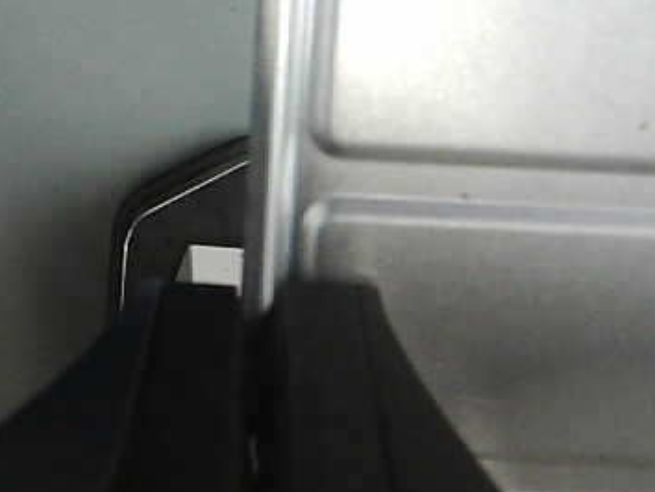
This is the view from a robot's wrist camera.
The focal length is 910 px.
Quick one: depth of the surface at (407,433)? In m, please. 0.09
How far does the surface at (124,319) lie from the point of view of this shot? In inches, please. 4
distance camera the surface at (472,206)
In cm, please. 14
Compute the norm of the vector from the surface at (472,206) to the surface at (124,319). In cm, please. 6
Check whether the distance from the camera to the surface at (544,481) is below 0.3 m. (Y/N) Y
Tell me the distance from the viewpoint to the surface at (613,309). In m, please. 0.15
